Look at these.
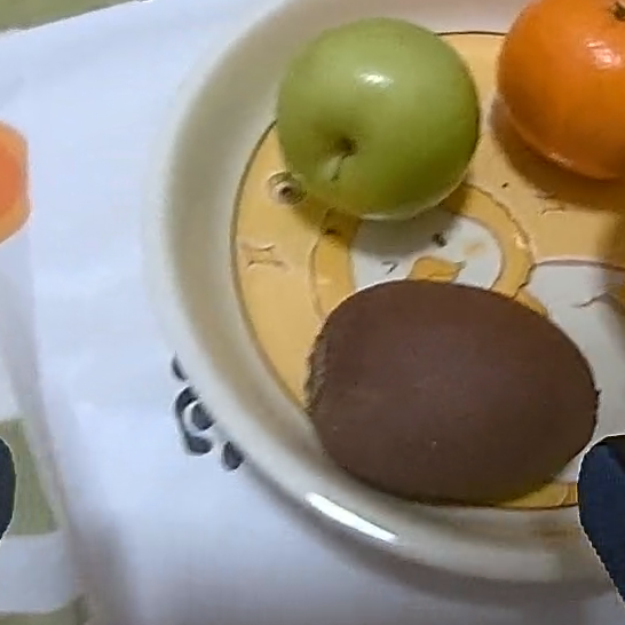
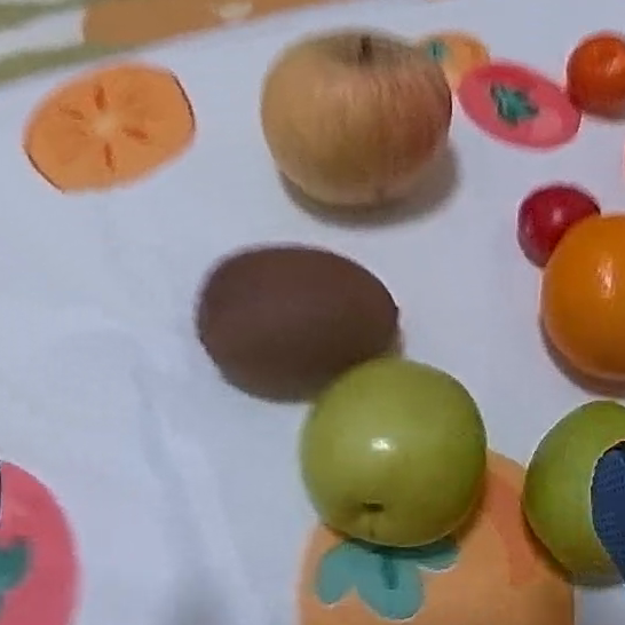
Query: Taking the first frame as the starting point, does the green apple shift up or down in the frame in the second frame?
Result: Down.
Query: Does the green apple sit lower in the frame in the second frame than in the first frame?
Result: Yes.
